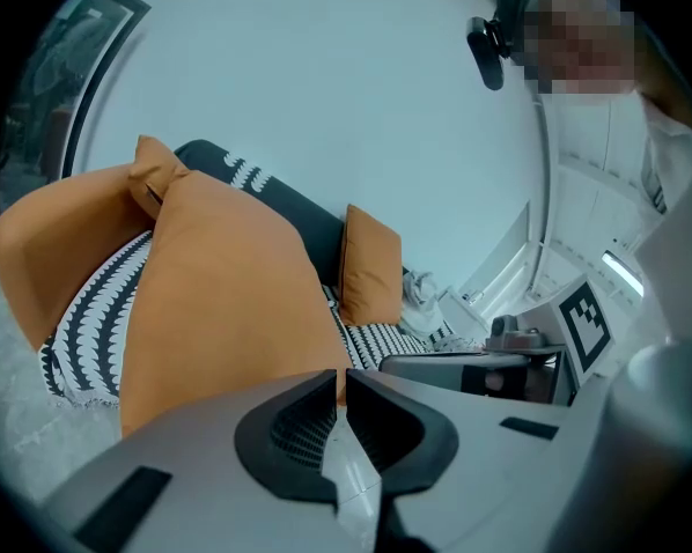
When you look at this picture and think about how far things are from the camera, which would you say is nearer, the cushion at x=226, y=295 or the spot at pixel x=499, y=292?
cushion at x=226, y=295
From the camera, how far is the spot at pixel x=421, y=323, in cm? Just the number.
98.3
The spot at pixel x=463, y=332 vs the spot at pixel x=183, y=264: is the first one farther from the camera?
Yes.
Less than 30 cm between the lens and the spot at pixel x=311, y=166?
No.
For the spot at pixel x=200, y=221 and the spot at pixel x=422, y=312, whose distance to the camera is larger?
spot at pixel x=422, y=312
